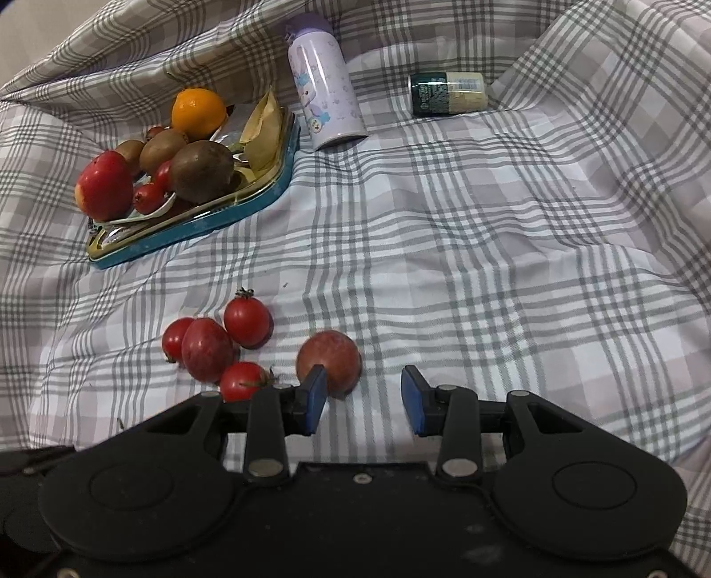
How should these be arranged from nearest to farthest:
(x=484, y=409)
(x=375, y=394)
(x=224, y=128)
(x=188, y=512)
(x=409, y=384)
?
(x=188, y=512)
(x=484, y=409)
(x=409, y=384)
(x=375, y=394)
(x=224, y=128)

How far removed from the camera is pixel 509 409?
0.082 meters

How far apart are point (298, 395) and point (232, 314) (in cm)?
13.6

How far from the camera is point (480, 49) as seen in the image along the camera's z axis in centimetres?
30.5

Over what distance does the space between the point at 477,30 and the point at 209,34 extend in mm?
333

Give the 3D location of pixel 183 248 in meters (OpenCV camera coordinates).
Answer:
(-0.194, -0.049, 0.315)

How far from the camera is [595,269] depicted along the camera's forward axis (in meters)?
0.199

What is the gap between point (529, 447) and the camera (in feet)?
0.196

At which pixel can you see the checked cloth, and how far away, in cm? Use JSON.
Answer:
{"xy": [489, 266], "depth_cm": 21.6}

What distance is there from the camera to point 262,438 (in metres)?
0.067

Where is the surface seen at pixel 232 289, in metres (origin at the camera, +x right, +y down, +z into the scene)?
(-0.113, -0.004, 0.268)

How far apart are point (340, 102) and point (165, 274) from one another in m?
0.256

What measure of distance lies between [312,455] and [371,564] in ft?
0.528

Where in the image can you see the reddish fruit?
[331,359]

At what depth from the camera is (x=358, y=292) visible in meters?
0.227

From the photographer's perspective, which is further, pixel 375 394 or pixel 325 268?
pixel 325 268

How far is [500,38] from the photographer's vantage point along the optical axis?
282 mm

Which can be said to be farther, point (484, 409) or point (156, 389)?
point (156, 389)

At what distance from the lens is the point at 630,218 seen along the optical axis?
0.710 feet
